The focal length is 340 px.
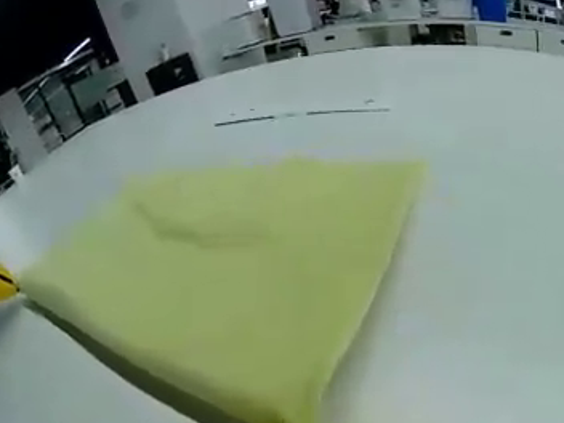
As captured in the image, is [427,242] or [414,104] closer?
[427,242]

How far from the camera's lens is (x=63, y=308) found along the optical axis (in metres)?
0.24

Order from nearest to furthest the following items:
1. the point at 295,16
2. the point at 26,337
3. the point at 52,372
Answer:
1. the point at 52,372
2. the point at 26,337
3. the point at 295,16

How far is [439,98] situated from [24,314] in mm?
548

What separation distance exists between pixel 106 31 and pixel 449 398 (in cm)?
387.7

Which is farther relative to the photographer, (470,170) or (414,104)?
(414,104)

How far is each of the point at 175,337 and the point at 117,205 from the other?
0.28 m

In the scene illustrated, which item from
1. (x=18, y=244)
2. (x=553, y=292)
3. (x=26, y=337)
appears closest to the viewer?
(x=553, y=292)

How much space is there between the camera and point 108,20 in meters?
2.73

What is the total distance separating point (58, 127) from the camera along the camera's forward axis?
513.1 centimetres

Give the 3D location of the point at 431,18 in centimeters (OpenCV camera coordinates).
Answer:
(92.0, -129.4, 176.8)

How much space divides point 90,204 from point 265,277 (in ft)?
1.27

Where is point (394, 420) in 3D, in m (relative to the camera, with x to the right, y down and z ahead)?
(0.044, 0.079, 0.106)

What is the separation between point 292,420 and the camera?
11.2 cm

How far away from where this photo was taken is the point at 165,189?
368mm

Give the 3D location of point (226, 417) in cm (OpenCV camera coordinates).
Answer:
(-2.5, 8.8, 12.5)

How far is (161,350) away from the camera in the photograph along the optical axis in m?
0.16

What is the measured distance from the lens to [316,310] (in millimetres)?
154

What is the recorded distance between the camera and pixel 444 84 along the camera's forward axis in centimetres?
45.0

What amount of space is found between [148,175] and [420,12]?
83.63 inches

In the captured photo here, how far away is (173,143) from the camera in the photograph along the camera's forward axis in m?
0.55

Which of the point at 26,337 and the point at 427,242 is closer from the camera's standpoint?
the point at 427,242

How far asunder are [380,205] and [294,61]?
81.9cm
